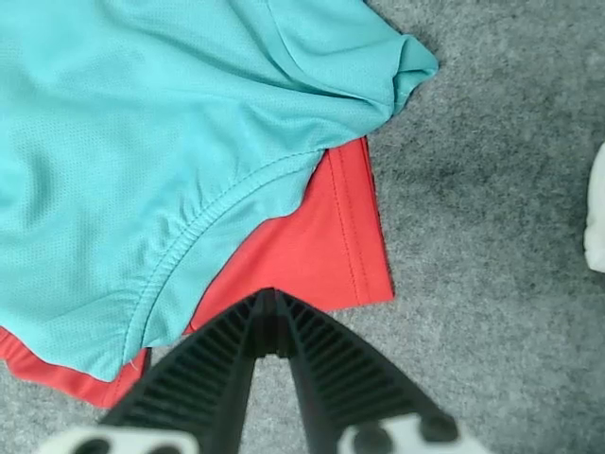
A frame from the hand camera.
Between pixel (475, 395) and pixel (240, 354), which is at greater depth?
pixel (475, 395)
How much distance separates the camera from pixel (445, 25) (mm)? Just the number.
196
How far does pixel (558, 22) lie from the point of view of this shot (mm)? Just the number.
189
What's the z-distance of pixel (444, 30) from the camera (mm)? Just the number.
197
